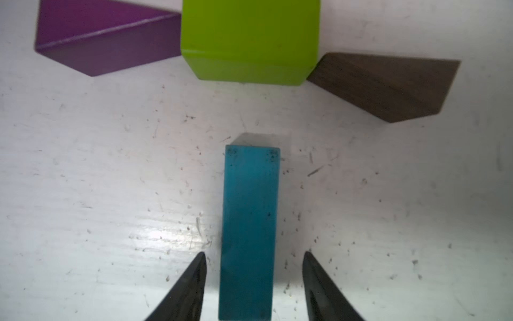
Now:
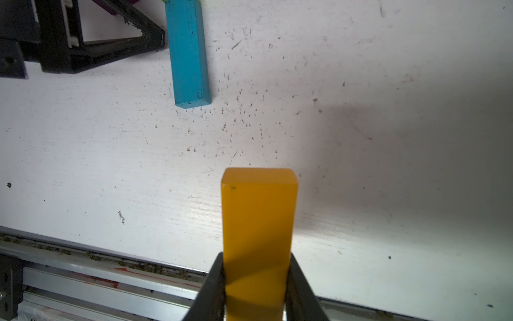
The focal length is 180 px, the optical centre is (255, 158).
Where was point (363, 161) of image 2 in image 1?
out of view
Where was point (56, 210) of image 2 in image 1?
out of view
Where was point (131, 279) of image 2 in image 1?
out of view
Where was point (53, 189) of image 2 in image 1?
out of view
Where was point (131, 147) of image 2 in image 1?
[113, 312]
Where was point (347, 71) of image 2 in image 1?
[455, 229]
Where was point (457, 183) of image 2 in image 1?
out of view
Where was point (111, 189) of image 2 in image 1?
out of view
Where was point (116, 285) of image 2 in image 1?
out of view
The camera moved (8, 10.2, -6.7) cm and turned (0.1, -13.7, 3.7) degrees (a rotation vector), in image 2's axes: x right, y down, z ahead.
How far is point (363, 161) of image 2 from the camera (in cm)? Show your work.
Same point in image 1: out of view, so can't triangulate
Estimated depth ~ 15.0 cm
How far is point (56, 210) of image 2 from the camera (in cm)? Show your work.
Same point in image 1: out of view, so can't triangulate
Estimated depth ~ 21.5 cm
